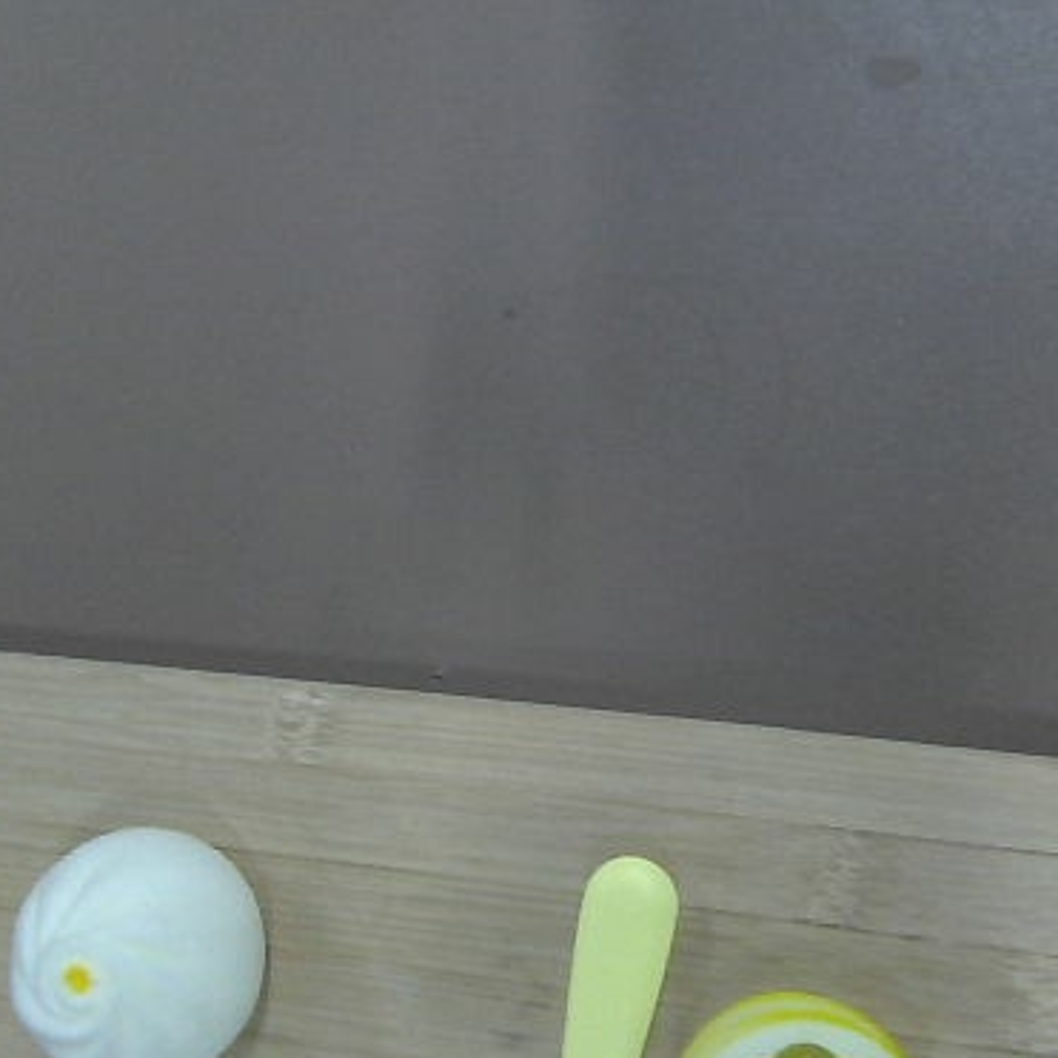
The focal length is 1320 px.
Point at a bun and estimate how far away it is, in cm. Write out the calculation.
Pixel: (141, 962)
Opposite edges: (9, 961), (266, 961)
Size in pixels = 266 − 9 = 257 px
Real size ≈ 5.7 cm
Depth = focal length × real size / size in pixels = 1320 × 5.7 / 257 = 29.3 cm
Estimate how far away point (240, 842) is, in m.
0.33
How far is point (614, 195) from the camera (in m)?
0.34
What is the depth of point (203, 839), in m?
0.33
